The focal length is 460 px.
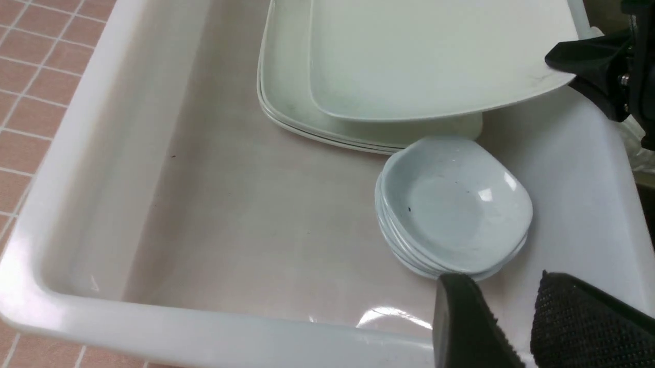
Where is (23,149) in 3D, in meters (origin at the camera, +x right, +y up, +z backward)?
(-0.275, 0.031, -0.425)

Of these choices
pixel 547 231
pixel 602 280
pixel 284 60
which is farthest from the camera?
pixel 284 60

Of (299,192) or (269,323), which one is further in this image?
(299,192)

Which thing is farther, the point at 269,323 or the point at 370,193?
the point at 370,193

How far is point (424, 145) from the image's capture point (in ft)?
1.445

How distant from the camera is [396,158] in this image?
1.389 ft

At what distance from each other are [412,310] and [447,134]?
18.0 cm

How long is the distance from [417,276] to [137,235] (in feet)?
0.827

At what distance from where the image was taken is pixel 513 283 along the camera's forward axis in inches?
17.22

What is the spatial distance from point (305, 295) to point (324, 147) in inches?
6.14

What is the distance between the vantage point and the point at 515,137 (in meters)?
0.483

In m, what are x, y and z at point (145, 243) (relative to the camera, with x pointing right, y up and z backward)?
(-0.157, -0.051, -0.403)

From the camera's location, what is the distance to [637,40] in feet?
1.034

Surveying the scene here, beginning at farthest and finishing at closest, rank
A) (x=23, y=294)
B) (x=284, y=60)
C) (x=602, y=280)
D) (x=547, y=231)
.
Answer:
(x=284, y=60) > (x=547, y=231) > (x=602, y=280) > (x=23, y=294)

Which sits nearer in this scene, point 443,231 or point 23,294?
point 23,294

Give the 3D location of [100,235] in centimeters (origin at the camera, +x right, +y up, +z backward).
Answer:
(-15.3, -3.5, -31.6)

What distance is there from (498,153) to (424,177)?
0.110m

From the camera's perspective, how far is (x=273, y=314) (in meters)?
0.393

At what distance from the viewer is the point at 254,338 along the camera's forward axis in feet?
0.806

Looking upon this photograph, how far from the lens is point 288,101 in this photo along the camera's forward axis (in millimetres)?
469

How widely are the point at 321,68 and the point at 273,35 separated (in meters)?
0.064

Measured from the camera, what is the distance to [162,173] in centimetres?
43.7

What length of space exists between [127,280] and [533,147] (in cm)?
38.7
